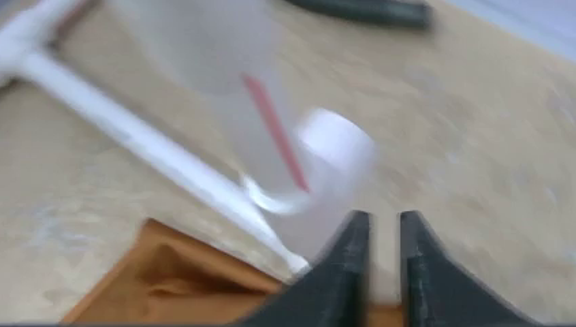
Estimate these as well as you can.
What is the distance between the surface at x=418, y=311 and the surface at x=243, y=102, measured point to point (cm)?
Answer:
about 11.0 centimetres
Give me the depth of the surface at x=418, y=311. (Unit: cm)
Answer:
about 8.5 centimetres
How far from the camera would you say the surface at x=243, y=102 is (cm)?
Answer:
about 18.3 centimetres
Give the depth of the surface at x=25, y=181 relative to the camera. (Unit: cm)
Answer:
about 50.9 centimetres
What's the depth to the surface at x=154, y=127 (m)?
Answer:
about 0.503 metres
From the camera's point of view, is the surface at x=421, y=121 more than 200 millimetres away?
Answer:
yep
